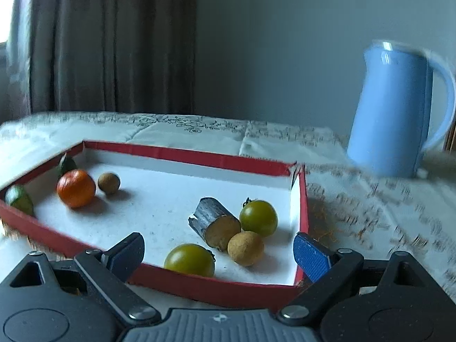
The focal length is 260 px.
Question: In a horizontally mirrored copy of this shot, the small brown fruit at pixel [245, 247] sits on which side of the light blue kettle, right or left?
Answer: right

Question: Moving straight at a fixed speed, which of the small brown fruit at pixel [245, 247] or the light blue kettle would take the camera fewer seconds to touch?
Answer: the small brown fruit

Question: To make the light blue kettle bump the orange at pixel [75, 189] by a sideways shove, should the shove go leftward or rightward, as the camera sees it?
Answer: leftward

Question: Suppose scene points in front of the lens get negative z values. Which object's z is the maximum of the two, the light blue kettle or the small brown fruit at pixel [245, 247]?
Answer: the small brown fruit

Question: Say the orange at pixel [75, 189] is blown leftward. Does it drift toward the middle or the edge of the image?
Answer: the edge

